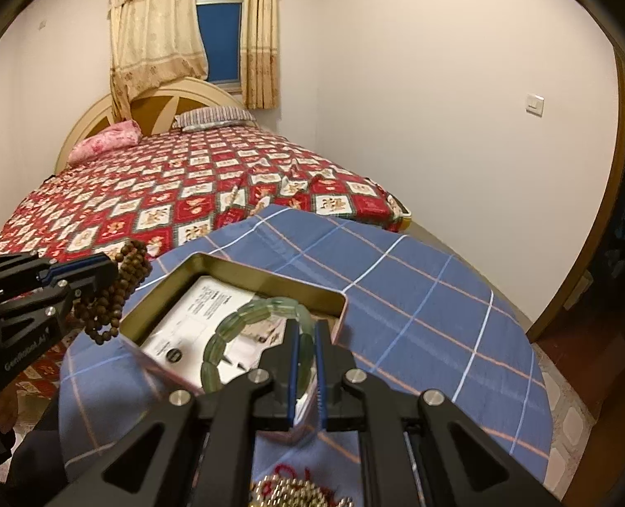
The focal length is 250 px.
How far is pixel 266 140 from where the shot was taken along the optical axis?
46.31 inches

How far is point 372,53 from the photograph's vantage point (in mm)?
1372

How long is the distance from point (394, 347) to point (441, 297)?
0.116m

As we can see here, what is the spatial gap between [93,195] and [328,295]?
898 millimetres

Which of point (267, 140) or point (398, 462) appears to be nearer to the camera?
point (398, 462)

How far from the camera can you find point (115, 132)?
4.170 feet

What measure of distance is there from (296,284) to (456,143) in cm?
133.2

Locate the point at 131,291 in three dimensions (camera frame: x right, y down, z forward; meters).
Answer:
(-0.143, 0.029, 0.161)

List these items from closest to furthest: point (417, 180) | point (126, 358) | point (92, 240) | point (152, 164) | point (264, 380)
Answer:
point (264, 380), point (126, 358), point (92, 240), point (152, 164), point (417, 180)

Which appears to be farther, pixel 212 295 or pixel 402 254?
pixel 402 254

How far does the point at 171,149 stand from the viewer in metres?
1.079

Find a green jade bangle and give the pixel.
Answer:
[245,329]

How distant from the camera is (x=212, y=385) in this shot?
0.347ft

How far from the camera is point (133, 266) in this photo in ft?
0.539

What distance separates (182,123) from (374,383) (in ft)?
6.910

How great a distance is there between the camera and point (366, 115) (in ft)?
5.538

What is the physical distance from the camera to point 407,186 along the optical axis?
155.9cm

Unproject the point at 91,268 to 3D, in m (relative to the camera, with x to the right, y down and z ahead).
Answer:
(-0.149, 0.008, 0.121)
